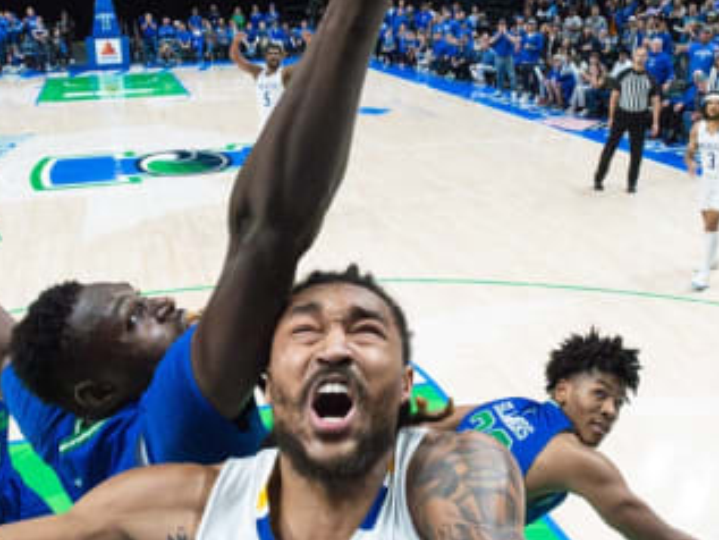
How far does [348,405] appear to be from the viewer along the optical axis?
56.2 inches

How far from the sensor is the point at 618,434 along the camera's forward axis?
5.16 meters

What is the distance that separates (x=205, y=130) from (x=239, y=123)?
0.83 meters

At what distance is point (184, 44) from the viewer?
90.2 ft

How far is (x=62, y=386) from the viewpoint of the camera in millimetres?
1857

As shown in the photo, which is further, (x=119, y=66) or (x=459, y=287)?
(x=119, y=66)

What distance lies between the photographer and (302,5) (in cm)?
3113

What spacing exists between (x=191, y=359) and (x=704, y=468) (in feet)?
13.1

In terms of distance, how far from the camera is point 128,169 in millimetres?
11968

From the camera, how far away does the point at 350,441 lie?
1372 mm

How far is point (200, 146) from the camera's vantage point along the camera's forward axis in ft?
44.1

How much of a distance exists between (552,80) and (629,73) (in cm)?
717

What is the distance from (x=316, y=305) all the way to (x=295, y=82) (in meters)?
0.36

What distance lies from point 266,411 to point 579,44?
1514cm

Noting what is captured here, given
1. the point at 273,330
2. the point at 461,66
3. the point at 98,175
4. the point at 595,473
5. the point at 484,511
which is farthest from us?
the point at 461,66

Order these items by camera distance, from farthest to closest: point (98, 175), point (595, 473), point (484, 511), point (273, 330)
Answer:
point (98, 175), point (595, 473), point (273, 330), point (484, 511)

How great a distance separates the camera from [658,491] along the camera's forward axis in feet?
15.2

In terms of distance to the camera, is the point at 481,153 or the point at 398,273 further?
the point at 481,153

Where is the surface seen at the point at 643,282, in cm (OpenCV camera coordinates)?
(228, 12, 786)

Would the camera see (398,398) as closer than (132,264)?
Yes

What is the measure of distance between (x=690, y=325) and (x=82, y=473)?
5756 millimetres

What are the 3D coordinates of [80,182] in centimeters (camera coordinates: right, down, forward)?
(-351, -110, 1117)

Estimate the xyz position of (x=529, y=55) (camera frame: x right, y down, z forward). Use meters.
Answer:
(3.33, -4.28, 19.34)
